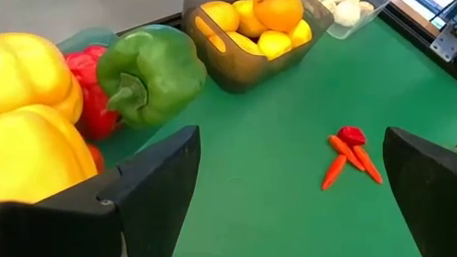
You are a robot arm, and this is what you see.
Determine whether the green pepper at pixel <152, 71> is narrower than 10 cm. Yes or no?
yes
